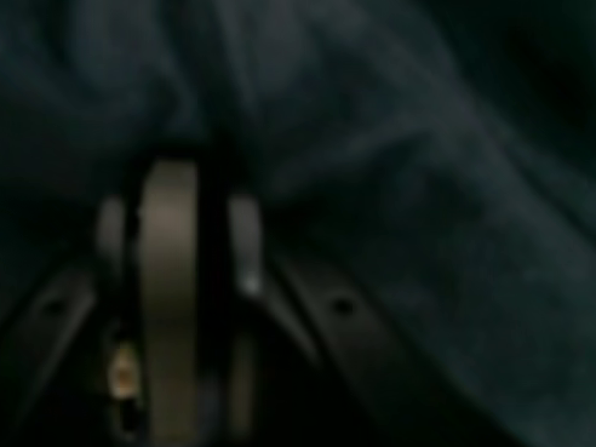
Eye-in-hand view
Judging by eye, the spot at (471, 194) is 110 millimetres from the camera.
Straight-line distance, the spot at (4, 241) to the spot at (468, 1): 85 millimetres.
The camera sees the spot at (4, 241) at a depth of 108 millimetres.
The spot at (411, 89) lies at a distance from the spot at (471, 194) of about 19 millimetres.
The spot at (268, 137) lies at roughly 103 millimetres from the camera.
